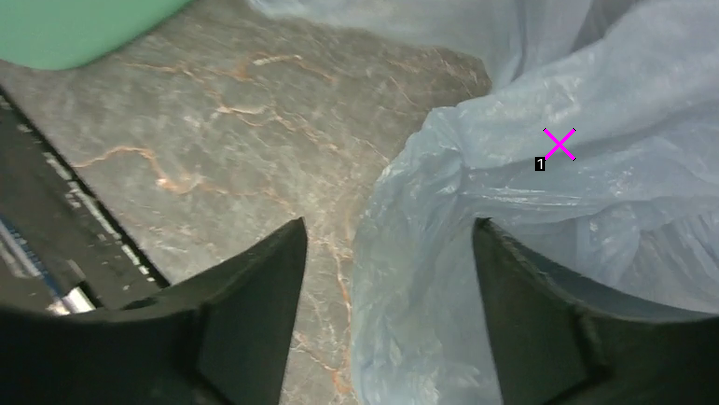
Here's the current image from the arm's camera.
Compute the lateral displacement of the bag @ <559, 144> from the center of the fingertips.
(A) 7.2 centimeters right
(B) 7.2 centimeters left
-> A
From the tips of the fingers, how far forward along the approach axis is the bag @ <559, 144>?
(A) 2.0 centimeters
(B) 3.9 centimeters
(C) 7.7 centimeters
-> B
